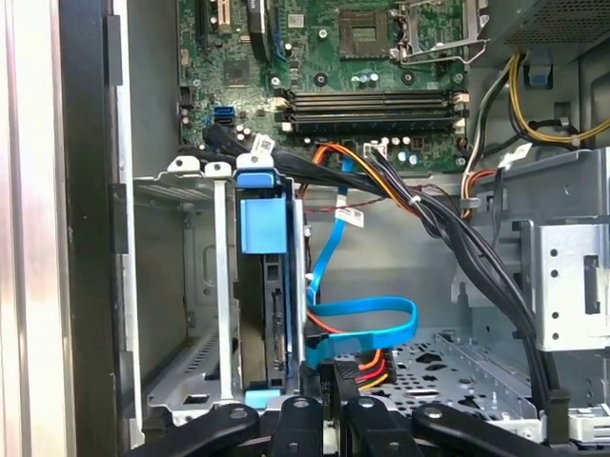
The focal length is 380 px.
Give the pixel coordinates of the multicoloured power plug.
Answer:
(353, 366)

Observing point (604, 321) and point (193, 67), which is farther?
point (193, 67)

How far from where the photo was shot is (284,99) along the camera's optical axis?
1.000 feet

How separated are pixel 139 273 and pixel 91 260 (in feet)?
0.224

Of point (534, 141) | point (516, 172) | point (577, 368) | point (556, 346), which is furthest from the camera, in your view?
point (534, 141)

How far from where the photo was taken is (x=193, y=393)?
0.651 feet

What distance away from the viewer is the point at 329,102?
1.021 ft

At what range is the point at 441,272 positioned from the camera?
344 millimetres

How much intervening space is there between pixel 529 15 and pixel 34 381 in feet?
1.626

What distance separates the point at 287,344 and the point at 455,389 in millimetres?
118

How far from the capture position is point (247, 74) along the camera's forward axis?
0.320m

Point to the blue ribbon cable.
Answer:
(383, 338)

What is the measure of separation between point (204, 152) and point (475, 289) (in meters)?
0.225

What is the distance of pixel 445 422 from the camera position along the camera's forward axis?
0.108 m

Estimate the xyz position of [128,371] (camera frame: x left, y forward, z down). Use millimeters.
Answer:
(80, 171, 63)

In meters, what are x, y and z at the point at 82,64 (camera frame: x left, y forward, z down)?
(0.096, 0.162, -0.074)

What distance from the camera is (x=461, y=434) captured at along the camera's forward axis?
102 mm

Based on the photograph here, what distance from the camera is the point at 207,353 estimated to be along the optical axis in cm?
26.5

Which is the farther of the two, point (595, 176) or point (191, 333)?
point (191, 333)
